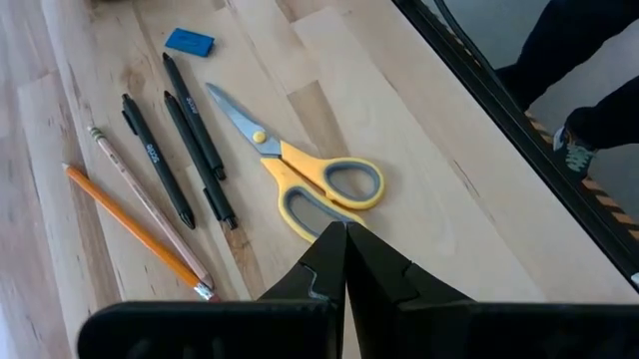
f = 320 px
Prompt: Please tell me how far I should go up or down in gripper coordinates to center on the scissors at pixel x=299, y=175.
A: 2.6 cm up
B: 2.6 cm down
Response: B

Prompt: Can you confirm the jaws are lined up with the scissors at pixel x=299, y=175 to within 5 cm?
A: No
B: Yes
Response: B

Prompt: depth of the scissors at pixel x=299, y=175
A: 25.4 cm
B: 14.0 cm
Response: A

